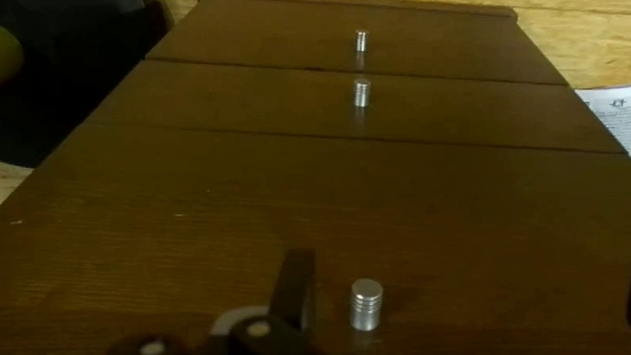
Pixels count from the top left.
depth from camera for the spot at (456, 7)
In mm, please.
Roughly 685mm.
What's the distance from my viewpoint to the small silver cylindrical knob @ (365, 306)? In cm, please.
Close to 21.8cm.
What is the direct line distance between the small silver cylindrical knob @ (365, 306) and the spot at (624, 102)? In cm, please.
Approximately 66.7cm.
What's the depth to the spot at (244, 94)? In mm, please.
Roughly 431mm from the viewpoint.
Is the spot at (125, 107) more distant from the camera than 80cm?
no
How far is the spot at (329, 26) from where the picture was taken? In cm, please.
Close to 58.8cm.
